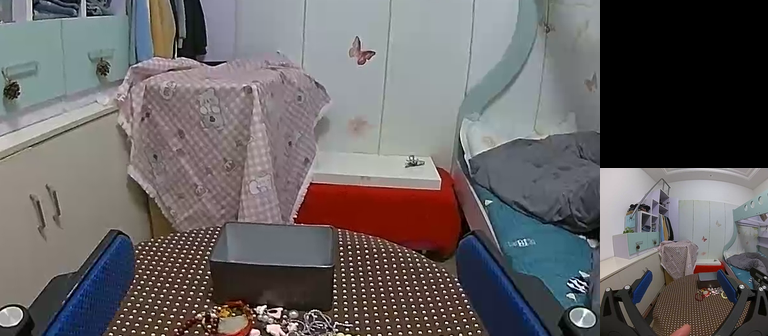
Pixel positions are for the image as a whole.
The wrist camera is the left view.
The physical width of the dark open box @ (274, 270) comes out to 141 millimeters.
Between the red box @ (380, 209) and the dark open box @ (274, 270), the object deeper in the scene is the red box.
